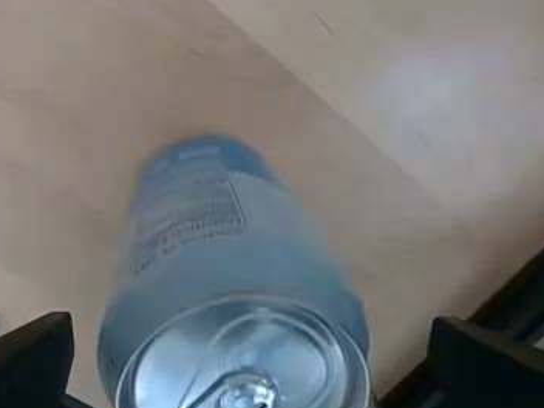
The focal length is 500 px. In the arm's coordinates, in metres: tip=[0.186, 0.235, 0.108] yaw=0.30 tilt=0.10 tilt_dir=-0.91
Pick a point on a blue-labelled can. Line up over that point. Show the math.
Blue-labelled can: pixel (235, 333)
Going straight down, the gripper lands at: (253, 327)
Offset right in the image ≈ -0.004 m
Offset up in the image ≈ 0.003 m
Image right, in the arm's axes = (cos(yaw), sin(yaw)) = (cos(0.30), sin(0.30)) = (0.955, 0.296)
Image up, in the arm's axes = (-sin(yaw), cos(yaw)) = (-0.296, 0.955)
Move = offset right * image right + offset up * image up = -0.004 * (0.955, 0.296) + 0.003 * (-0.296, 0.955) = (-0.005, 0.002) m
Target = tip + move = (0.186, 0.235) + (-0.005, 0.002) = (0.181, 0.237) m
Distance to move = sqrt((-0.005)^2 + 0.002^2) = 0.005 m
Lined up to begin with (within 0.02 m)? 0.005 < 0.02, so yes
